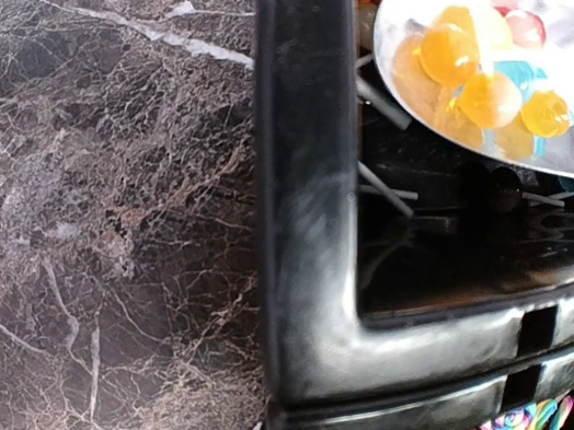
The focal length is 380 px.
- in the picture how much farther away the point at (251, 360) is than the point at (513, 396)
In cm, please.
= 9.9
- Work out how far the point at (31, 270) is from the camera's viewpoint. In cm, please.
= 12.7
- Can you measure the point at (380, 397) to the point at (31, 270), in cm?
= 14.4
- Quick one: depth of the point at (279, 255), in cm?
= 3.5
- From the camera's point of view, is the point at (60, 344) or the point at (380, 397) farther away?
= point at (60, 344)
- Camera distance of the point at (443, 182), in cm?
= 11.2
